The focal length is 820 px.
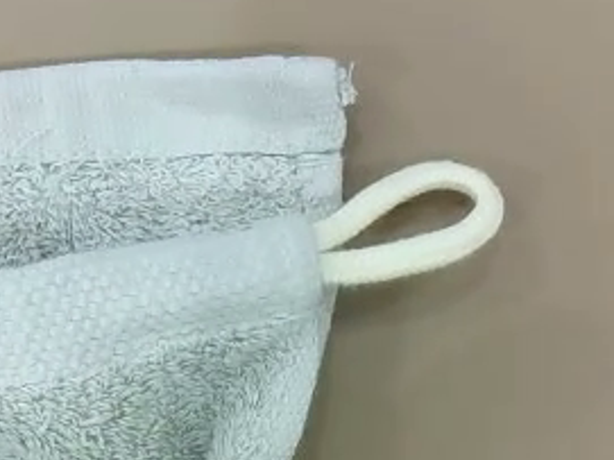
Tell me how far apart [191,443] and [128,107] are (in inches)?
2.35

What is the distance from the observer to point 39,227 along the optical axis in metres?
0.141

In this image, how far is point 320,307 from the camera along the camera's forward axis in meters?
0.134

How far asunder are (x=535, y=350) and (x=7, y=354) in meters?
0.097

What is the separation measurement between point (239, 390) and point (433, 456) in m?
0.045

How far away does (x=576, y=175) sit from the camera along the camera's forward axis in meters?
0.152

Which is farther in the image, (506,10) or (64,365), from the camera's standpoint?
(506,10)

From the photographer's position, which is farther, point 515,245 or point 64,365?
point 515,245

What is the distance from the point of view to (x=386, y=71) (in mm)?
149

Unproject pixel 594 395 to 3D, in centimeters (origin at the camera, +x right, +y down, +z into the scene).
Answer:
(5.7, 3.1, 15.4)

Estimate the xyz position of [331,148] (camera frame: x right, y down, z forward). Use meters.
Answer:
(0.005, -0.014, 0.145)

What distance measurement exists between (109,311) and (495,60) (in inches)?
3.27

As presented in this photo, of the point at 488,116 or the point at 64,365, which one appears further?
the point at 488,116

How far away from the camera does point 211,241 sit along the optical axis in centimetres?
13.4

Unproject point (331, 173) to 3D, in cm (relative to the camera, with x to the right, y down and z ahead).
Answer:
(0.4, -1.0, 14.5)

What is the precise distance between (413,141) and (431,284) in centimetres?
2.6

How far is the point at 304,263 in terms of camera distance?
0.438ft

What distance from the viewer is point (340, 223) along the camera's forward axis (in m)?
0.141

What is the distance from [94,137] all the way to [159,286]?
0.106 feet

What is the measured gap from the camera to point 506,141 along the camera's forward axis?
151mm

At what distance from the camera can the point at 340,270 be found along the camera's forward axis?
5.40 inches
